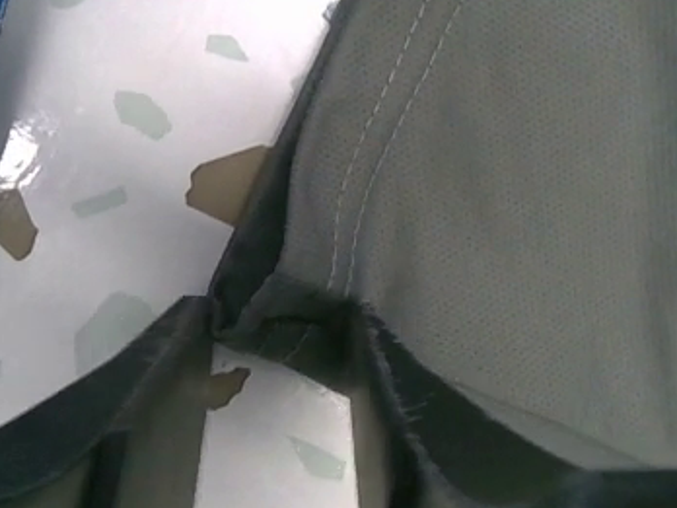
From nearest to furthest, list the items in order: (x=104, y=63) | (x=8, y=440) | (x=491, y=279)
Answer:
1. (x=8, y=440)
2. (x=104, y=63)
3. (x=491, y=279)

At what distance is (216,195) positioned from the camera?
14.5 centimetres

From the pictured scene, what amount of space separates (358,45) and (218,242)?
0.046 meters

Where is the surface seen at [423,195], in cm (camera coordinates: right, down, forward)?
(1.7, -1.2, 15.2)

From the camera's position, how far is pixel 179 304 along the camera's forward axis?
0.139m

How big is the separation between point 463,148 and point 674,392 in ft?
0.258

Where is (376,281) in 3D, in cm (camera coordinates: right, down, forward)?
(0.8, 0.5, 15.5)

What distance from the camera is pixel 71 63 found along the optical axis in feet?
0.437

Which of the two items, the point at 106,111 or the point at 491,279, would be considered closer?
the point at 106,111

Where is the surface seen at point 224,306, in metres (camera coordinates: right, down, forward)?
(-0.022, 0.010, 0.149)

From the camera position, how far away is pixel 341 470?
7.4 centimetres

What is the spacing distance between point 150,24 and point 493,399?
10.5 cm

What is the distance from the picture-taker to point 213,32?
0.447 feet

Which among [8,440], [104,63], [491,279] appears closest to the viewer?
[8,440]

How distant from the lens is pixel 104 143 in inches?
5.45

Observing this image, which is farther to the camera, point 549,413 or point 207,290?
point 549,413

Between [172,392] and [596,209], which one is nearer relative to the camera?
[172,392]

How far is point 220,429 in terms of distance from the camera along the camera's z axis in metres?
0.111

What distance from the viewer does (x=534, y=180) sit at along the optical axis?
0.511 ft

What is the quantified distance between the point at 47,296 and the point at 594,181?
11.2 cm

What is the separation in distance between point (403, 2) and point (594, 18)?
40 mm

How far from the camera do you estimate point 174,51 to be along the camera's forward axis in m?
0.136

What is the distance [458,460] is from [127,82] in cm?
9.3
